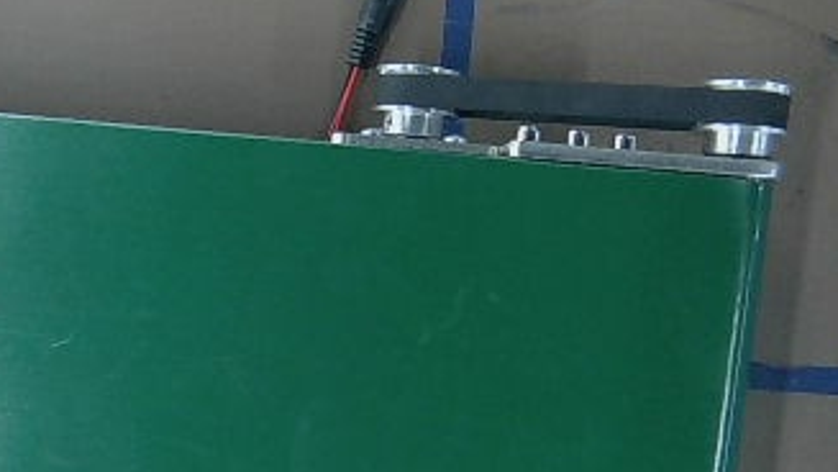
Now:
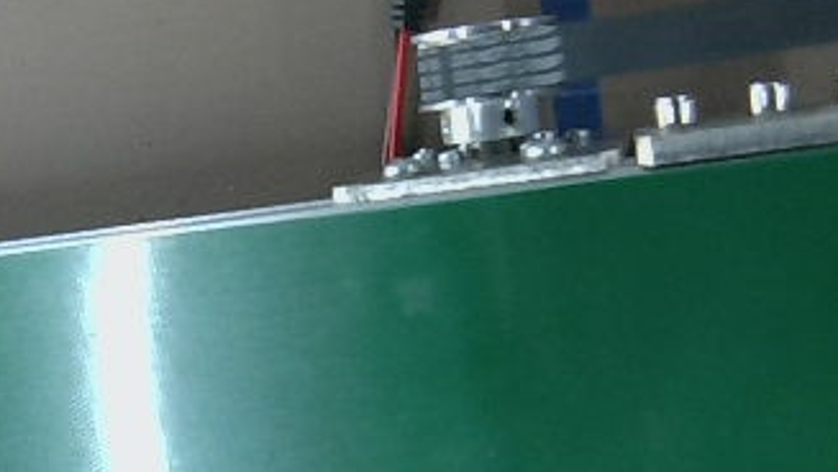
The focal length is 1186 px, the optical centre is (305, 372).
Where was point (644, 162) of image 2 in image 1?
[512, 154]
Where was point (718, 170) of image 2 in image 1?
[549, 166]
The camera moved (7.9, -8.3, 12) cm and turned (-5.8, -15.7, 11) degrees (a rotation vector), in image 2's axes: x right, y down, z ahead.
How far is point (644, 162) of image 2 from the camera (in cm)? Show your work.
Match in image 1: (512, 154)
Lens distortion: small
Corrected for the turn = (512, 154) rotated by (5.8, 15.7, -11) degrees = (817, -72)
Disparity in y = -72 − 162 = -234 px
Pixels from centre = -72 − 372 = -444 px
Depth = (focal length × move down − pixels from centre × move ahead) ÷ disparity = (1186 × (-8.3) − (-444) × 12) ÷ (-234) = (-9843.8 − (-5328)) ÷ (-234) = -4515.8 ÷ (-234) = 19.3 cm
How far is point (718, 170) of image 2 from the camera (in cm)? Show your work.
Match in image 1: (549, 166)
Lens distortion: small
Corrected for the turn = (549, 166) rotated by (5.8, 15.7, -11) degrees = (864, -70)
Disparity in y = -70 − 170 = -240 px
Pixels from centre = -70 − 372 = -442 px
Depth = (focal length × move down − pixels from centre × move ahead) ÷ disparity = (1186 × (-8.3) − (-442) × 12) ÷ (-240) = (-9843.8 − (-5304)) ÷ (-240) = -4539.8 ÷ (-240) = 18.9 cm
